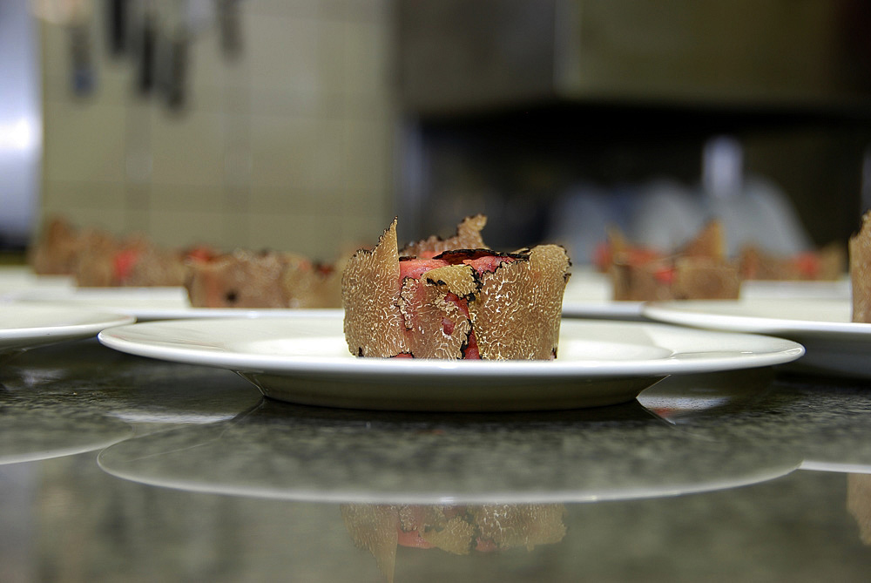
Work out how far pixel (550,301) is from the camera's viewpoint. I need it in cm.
About 61.2 cm from the camera.

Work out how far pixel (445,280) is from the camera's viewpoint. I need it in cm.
About 58.5 cm from the camera.

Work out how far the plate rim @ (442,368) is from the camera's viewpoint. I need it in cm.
About 50.9 cm from the camera.

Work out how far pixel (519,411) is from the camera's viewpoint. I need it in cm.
About 56.9 cm from the camera.

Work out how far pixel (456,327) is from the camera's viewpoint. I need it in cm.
About 59.2 cm from the camera.

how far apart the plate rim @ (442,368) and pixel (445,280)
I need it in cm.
Somewhere around 8.3 cm.

